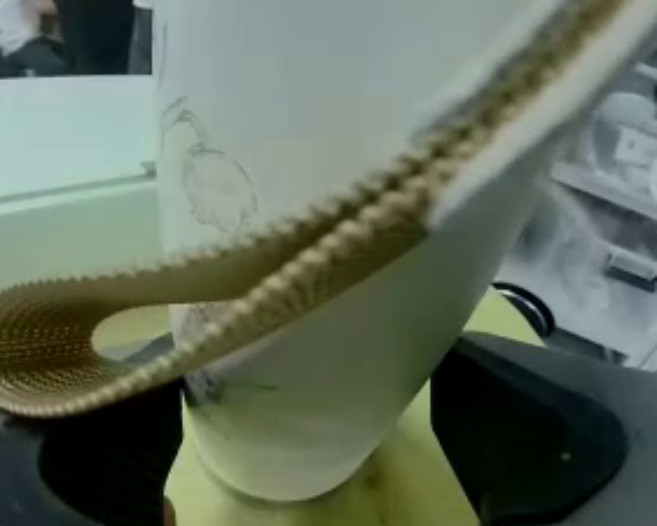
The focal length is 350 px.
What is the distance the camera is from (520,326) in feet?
0.744

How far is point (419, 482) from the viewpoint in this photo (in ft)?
0.445

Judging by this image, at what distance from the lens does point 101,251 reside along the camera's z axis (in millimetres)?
143

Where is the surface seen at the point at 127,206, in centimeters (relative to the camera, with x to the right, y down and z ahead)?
(-8.8, -2.1, 14.0)

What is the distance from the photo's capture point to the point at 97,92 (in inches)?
9.15

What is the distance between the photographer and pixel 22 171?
12.1 cm

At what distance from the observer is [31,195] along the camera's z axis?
112 millimetres

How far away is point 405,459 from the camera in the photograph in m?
0.144

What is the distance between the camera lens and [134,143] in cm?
16.9

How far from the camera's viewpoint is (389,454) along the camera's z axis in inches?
5.72

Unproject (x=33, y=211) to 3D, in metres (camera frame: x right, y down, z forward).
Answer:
(-0.113, -0.013, 0.110)
